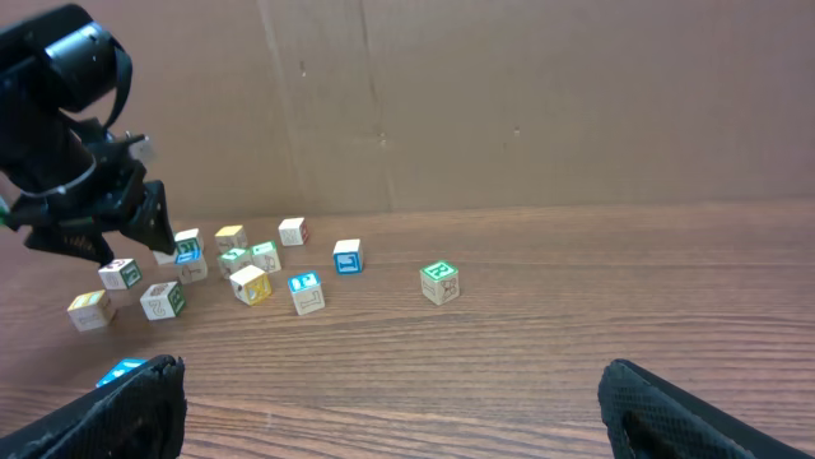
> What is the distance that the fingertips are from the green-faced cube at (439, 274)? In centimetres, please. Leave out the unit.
32.4
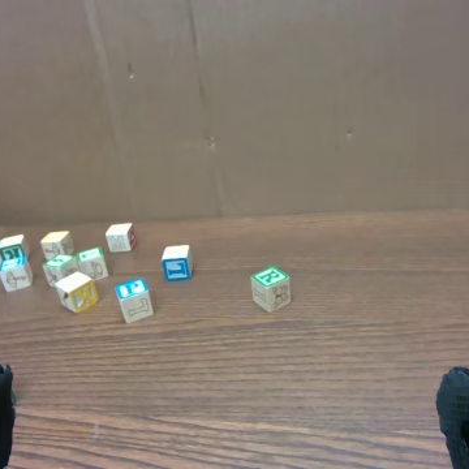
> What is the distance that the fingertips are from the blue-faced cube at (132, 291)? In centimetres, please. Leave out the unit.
35.7
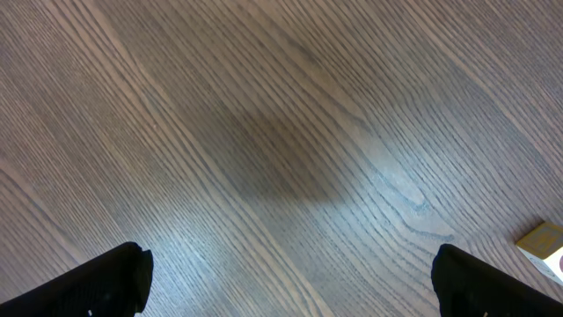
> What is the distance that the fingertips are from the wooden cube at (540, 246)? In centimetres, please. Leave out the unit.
22.6
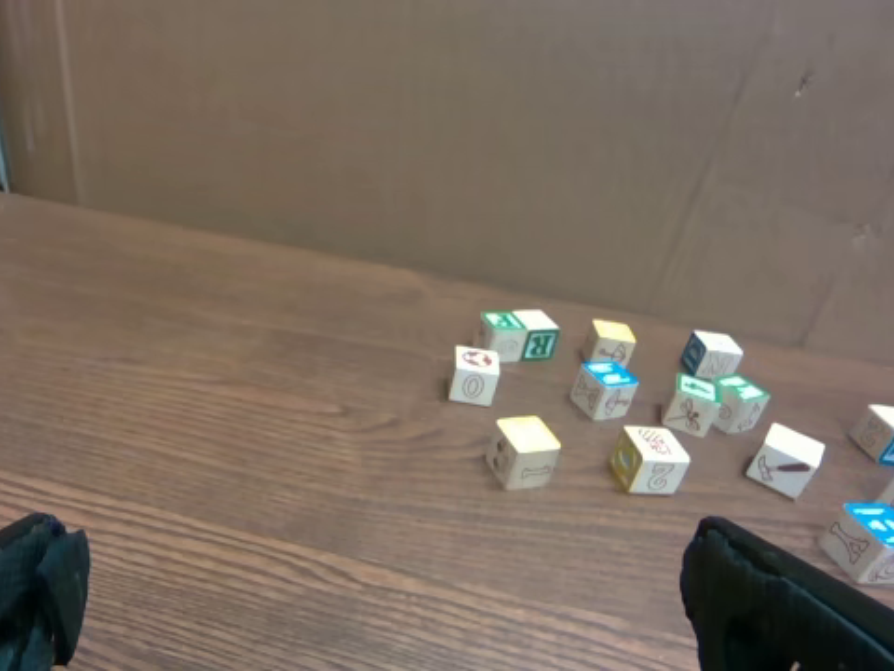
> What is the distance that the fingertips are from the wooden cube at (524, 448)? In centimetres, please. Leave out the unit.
27.0
